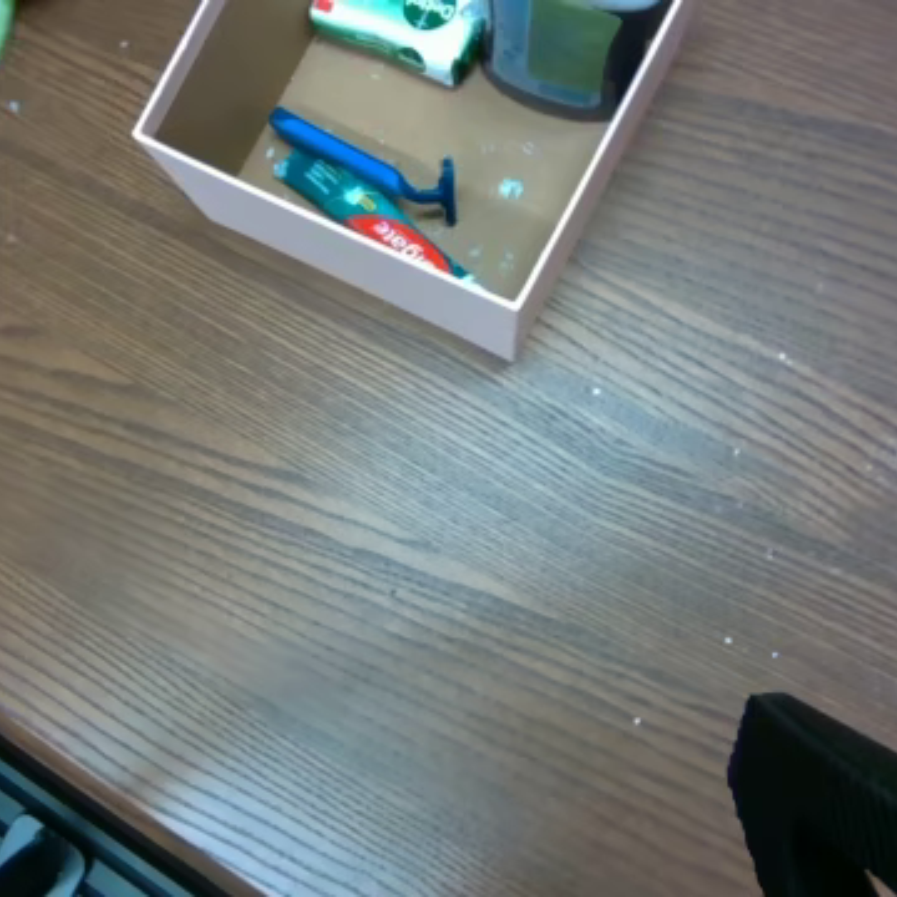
how far do I still have to push forward to be even with the blue razor @ [307, 138]
379 millimeters.

Which side would I find the blue razor @ [307, 138] on relative to my fingers, left or right?
Left.

Gripper vs the blue razor @ [307, 138] in the camera picture: move up or move down to point straight at it?
Up.

